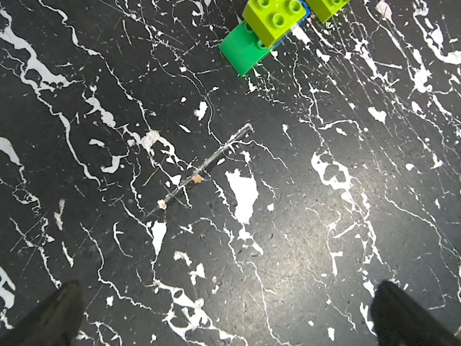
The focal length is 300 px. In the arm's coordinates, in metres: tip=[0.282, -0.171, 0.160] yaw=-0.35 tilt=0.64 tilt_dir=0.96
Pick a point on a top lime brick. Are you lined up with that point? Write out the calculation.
Top lime brick: at (274, 10)
Spot straight below the gripper: (197, 225)
Error right in the image ≈ 0.047 m
Error up in the image ≈ 0.144 m
Image right, in the arm's axes = (cos(yaw), sin(yaw)) = (cos(-0.35), sin(-0.35)) = (0.939, -0.343)
Image up, in the arm's axes = (-sin(yaw), cos(yaw)) = (0.343, 0.939)
Move = error right × image right + error up × image up = 0.047 × (0.939, -0.343) + 0.144 × (0.343, 0.939) = (0.094, 0.119) m
Target = tip + move = (0.282, -0.171) + (0.094, 0.119) = (0.376, -0.052) m
Length of the move = √(0.094² + 0.119²) = 0.152 m
Lined up (within 0.02 m)? 0.152 ≥ 0.02, so no
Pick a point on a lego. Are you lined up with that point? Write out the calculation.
Lego: at (244, 50)
Spot straight below the gripper: (197, 225)
Error right in the image ≈ 0.034 m
Error up in the image ≈ 0.131 m
Image right, in the arm's axes = (cos(yaw), sin(yaw)) = (cos(-0.35), sin(-0.35)) = (0.939, -0.343)
Image up, in the arm's axes = (-sin(yaw), cos(yaw)) = (0.343, 0.939)
Move = error right × image right + error up × image up = 0.034 × (0.939, -0.343) + 0.131 × (0.343, 0.939) = (0.077, 0.111) m
Target = tip + move = (0.282, -0.171) + (0.077, 0.111) = (0.359, -0.060) m
Length of the move = √(0.077² + 0.111²) = 0.135 m
Lined up (within 0.02 m)? 0.135 ≥ 0.02, so no
